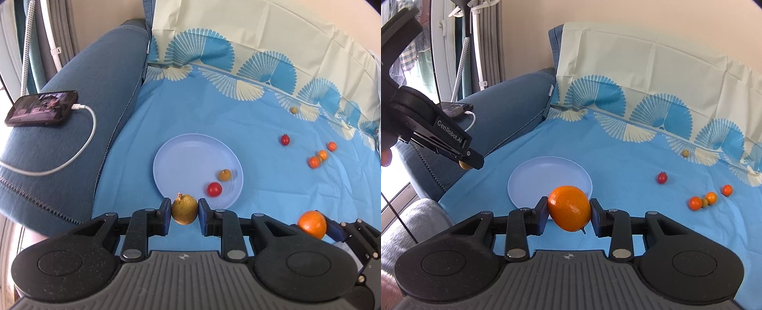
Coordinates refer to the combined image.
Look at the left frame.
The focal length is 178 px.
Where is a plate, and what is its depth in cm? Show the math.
Location: (185, 157)
Edge pixels: (154, 159), (243, 179)
Span in the image = sqrt((243 - 154)^2 + (179 - 159)^2) = 91 px
True span: about 19.1 cm
Depth = focal length * true span / span in the image = 178 * 19.1 / 91 = 37.4 cm
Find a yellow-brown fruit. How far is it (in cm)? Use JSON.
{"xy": [184, 212], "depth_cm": 13.0}
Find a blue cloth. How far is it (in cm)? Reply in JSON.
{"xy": [238, 123], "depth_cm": 48.0}
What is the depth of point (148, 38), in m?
0.50
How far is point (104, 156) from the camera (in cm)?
32.0
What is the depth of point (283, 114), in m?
0.54
